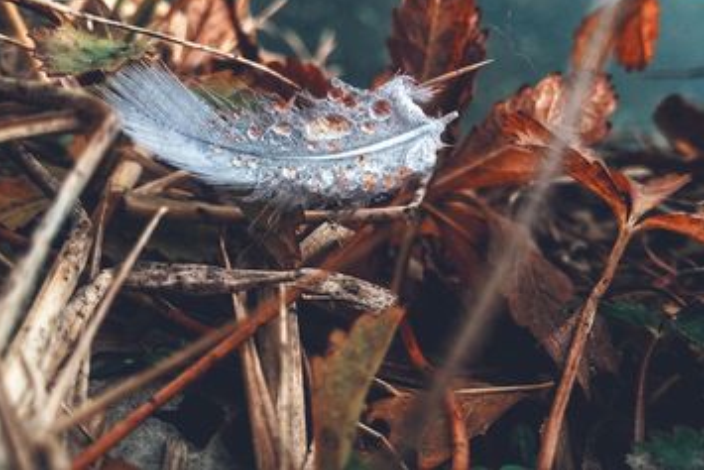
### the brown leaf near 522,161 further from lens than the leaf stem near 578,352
Yes.

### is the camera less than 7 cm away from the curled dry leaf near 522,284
No.

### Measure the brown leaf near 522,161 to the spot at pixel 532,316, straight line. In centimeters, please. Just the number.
3.5

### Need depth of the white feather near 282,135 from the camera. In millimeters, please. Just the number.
149

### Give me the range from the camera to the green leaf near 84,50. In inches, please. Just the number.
5.6

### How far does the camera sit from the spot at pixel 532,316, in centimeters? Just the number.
14.4

